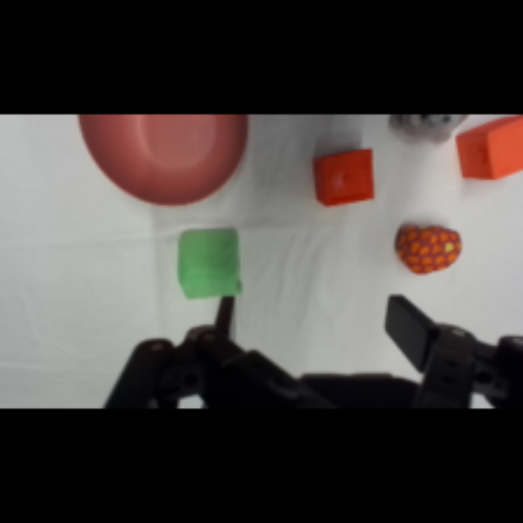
### Quick check: is the green triangle less than 4.6 in wide? (yes/no)
yes

### Does the round pinkish-red bowl located at x=164, y=155 need to be pushed right or left to be horizontally centred in the photo?
right

### Down or up in the picture: which way must the green triangle go to end up at the round pinkish-red bowl located at x=164, y=155?
up

